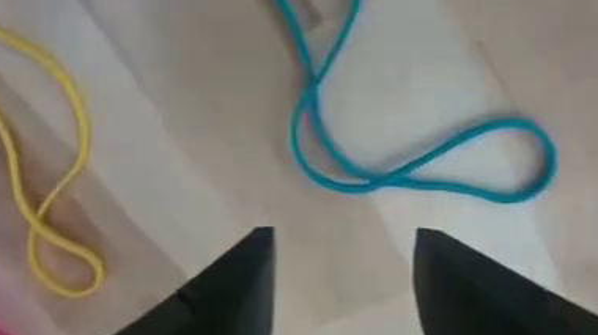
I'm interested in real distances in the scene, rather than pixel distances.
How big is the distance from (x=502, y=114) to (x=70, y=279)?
0.537ft

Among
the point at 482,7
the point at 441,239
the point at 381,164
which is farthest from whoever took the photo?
the point at 381,164

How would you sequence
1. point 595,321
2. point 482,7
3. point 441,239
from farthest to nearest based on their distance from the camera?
point 482,7 > point 441,239 > point 595,321

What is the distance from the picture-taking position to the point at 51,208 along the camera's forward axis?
18.0cm

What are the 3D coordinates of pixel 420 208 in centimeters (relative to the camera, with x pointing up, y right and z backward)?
(-1.4, 4.1, -17.1)

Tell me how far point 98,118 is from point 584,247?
168 millimetres

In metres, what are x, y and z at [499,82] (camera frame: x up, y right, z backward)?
(0.025, 0.060, -0.151)

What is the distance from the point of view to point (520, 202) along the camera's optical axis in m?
0.166

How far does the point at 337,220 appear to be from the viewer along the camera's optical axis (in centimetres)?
17.5

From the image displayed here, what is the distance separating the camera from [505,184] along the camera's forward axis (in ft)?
0.542

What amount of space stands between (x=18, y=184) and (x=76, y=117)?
3.4 cm

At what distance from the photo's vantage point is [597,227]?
6.68 inches

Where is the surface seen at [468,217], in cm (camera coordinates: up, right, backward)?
(-1.7, 5.7, -17.1)

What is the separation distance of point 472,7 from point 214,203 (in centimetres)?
10.2

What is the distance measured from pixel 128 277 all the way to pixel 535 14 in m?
0.162

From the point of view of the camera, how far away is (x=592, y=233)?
17.1 centimetres

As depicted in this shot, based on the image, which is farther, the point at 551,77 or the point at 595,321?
the point at 551,77

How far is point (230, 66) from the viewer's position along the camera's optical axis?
15.4cm

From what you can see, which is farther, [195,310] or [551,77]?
[551,77]

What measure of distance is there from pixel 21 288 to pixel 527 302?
0.188 metres

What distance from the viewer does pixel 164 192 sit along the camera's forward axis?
0.174 m

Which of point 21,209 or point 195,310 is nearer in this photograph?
point 195,310

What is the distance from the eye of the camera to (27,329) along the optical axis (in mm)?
205
